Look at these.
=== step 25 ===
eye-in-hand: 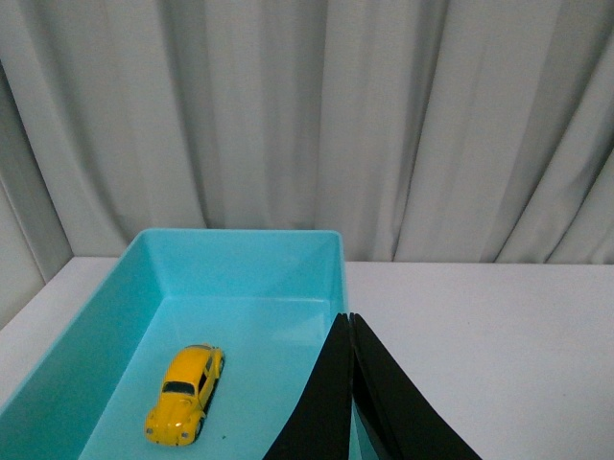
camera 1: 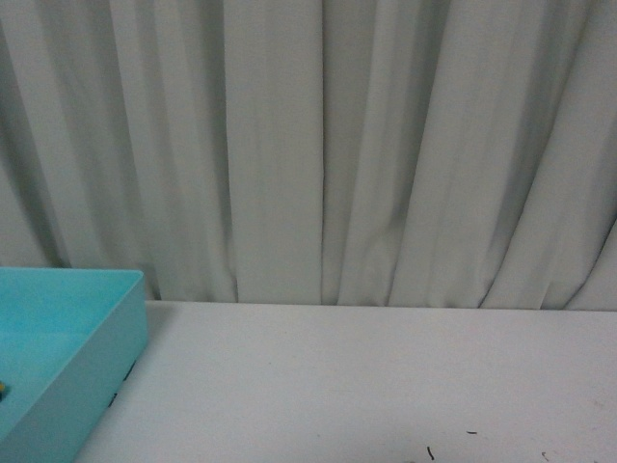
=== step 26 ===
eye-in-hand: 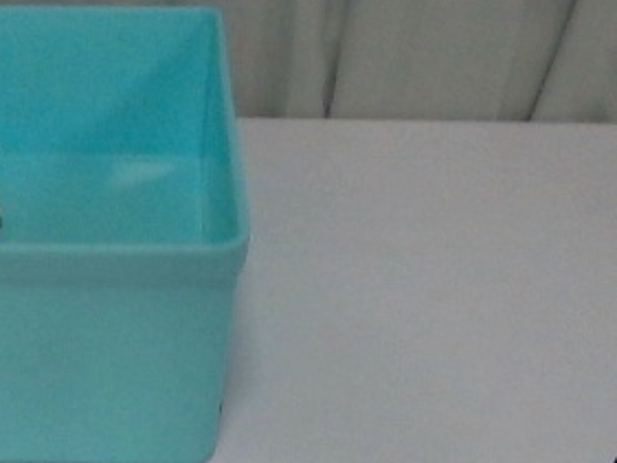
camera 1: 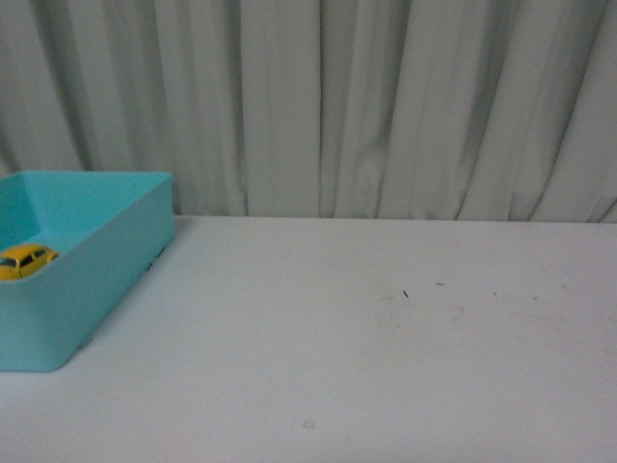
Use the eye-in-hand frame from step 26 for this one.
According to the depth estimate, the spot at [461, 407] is 410 mm from the camera.
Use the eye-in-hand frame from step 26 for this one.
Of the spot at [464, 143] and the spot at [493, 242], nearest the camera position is the spot at [493, 242].
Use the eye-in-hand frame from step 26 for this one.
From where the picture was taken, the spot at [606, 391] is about 440 mm away.
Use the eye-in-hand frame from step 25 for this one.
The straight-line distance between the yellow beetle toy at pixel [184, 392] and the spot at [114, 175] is 316 mm.
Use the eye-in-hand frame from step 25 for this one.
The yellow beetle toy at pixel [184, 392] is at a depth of 338 mm.
